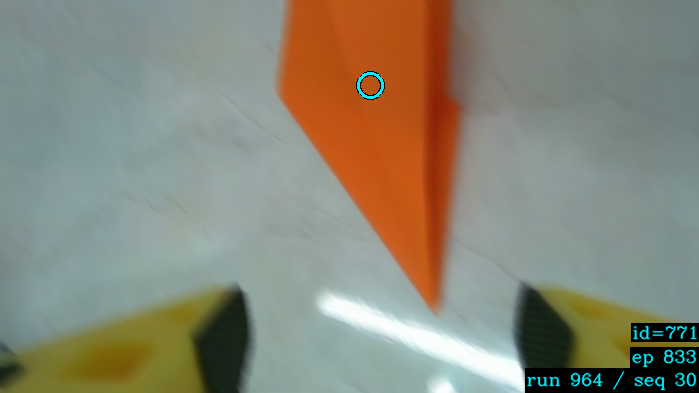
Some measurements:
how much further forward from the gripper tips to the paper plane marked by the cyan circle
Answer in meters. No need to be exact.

around 0.12 meters

